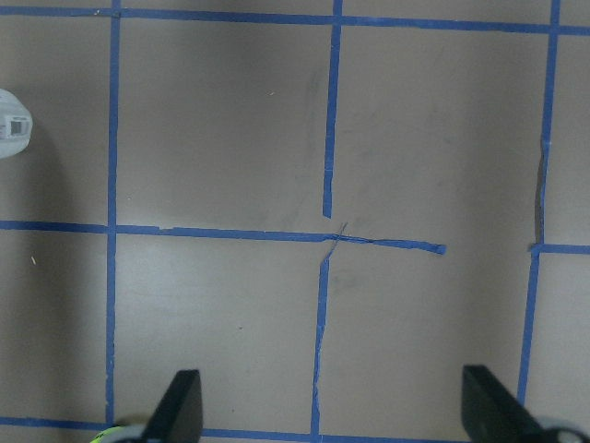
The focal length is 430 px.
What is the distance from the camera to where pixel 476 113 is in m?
0.472

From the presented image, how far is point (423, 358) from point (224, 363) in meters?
0.229

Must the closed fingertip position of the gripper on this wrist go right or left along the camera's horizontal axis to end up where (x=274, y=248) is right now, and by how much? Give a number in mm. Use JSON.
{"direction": "left", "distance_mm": 37}

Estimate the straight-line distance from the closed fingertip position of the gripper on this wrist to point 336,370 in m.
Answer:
0.353

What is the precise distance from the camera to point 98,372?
49.8 centimetres

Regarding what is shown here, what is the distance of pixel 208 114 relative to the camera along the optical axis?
47.5 centimetres

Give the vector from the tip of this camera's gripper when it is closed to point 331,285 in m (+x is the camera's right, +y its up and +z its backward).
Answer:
(0.028, -0.013, -0.326)

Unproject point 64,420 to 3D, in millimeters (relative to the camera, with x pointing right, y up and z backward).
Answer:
(-274, -233, -503)

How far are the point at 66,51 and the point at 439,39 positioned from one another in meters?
0.410

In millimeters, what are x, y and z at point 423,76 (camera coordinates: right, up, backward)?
(140, 161, -469)

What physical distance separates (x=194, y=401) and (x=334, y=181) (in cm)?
36.5

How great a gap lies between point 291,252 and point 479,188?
0.728 feet

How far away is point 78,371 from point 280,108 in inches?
15.06

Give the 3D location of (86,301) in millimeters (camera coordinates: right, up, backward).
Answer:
(-242, -90, -492)

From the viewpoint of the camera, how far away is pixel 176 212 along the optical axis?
0.483m

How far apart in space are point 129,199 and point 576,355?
0.540 meters

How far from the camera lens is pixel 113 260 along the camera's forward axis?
1.602 ft

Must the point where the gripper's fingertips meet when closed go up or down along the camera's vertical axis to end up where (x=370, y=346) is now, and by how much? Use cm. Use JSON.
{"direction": "down", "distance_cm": 8.4}

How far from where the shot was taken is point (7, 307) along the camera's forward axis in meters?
0.494

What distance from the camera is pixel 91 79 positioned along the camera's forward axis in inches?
18.67

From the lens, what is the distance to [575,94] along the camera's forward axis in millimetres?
469

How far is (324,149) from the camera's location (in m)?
0.476
